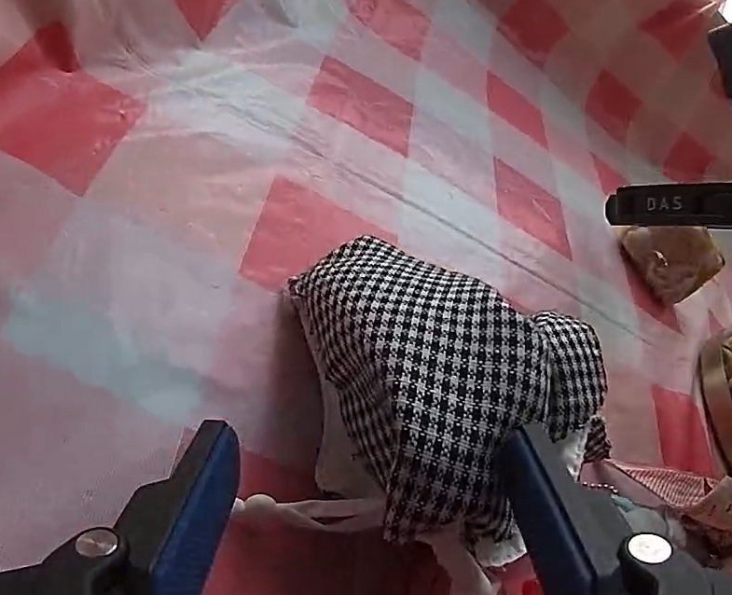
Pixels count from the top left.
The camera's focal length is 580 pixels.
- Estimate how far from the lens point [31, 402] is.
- around 12.6 centimeters
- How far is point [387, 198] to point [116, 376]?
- around 14.4 centimeters
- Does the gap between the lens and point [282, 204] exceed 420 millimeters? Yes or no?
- no
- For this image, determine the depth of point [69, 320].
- around 14.3 centimeters
